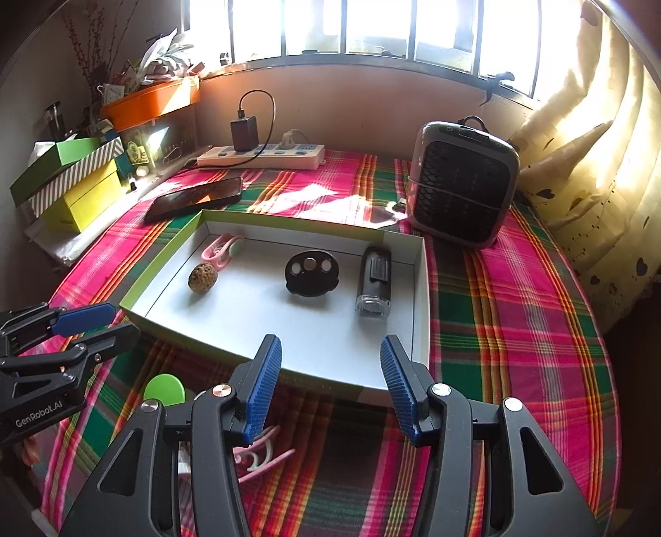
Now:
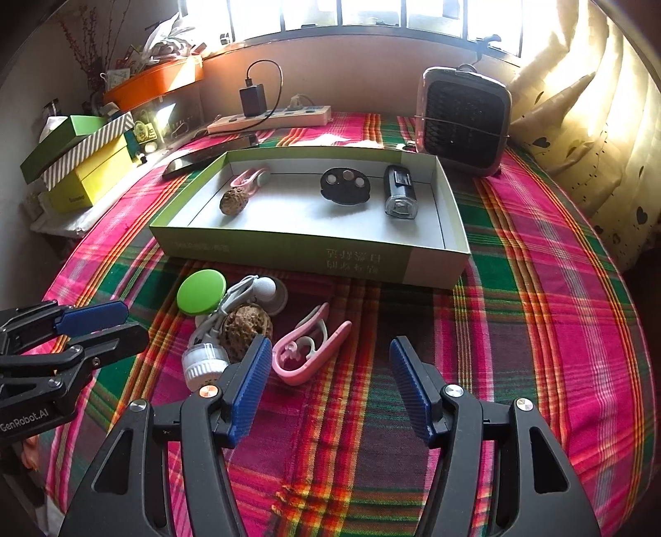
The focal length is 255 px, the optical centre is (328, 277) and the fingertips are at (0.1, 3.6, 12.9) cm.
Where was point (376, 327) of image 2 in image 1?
[323, 444]
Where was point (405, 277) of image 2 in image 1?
[358, 399]
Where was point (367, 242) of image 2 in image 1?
[317, 378]
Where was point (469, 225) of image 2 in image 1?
[447, 323]
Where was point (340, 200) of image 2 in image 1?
[304, 293]
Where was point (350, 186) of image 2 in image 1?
[316, 276]
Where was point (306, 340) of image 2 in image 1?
[251, 455]
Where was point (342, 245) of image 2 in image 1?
[293, 375]
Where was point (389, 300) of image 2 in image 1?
[340, 418]
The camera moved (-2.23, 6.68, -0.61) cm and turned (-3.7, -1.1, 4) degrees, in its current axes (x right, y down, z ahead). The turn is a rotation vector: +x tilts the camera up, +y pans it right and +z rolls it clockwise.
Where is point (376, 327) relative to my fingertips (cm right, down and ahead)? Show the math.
Match in image 1: (323, 444)
Lens distortion: too large to triangulate
Depth ≈ 14.9 cm
Right of the camera = (x - centre x) · depth / focal length = (376 - 328) · 14.9 / 255 = 2.8 cm
Down from the camera = (y - centre y) · depth / focal length = (327 - 277) · 14.9 / 255 = 2.9 cm
Offset = (right, down, depth) - fingertips = (2.8, 2.9, 14.9) - (0.1, 3.6, 12.9) = (2.7, -0.7, 2.0) cm
Would the fingertips close on that exact spot? no
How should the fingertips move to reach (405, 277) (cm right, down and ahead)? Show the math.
Match in image 1: (358, 399)
Lens distortion: too large to triangulate
Depth ≈ 15.9 cm
Right of the camera = (x - centre x) · depth / focal length = (405 - 328) · 15.9 / 255 = 4.8 cm
Down from the camera = (y - centre y) · depth / focal length = (277 - 277) · 15.9 / 255 = 0.0 cm
Offset = (right, down, depth) - fingertips = (4.8, 0.0, 15.9) - (0.1, 3.6, 12.9) = (4.7, -3.6, 3.0) cm
Would the fingertips close on that exact spot? no
